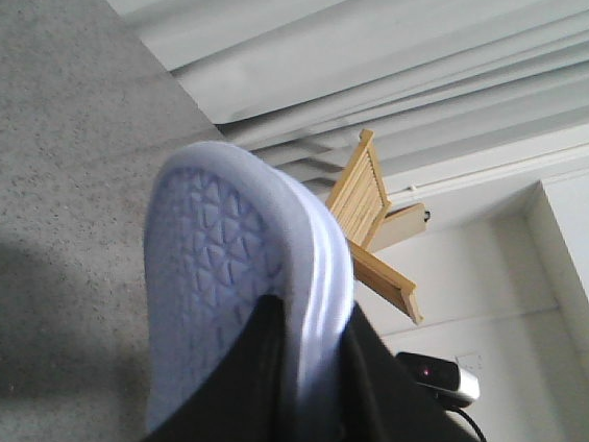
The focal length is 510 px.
So how far away from us is the spot at pixel <469, 117> in this picture?
The camera is separated from the spot at pixel <469, 117> by 109.2 cm.

So how far away from us is the spot at pixel <84, 185> in this picture?
The camera is separated from the spot at pixel <84, 185> by 48.9 cm.

So how far away from us is the spot at pixel <371, 399> in this picture?
The camera is separated from the spot at pixel <371, 399> by 7.7 cm.

So how far away from us is the spot at pixel <144, 349> in this picture?
The camera is separated from the spot at pixel <144, 349> by 53.1 cm.

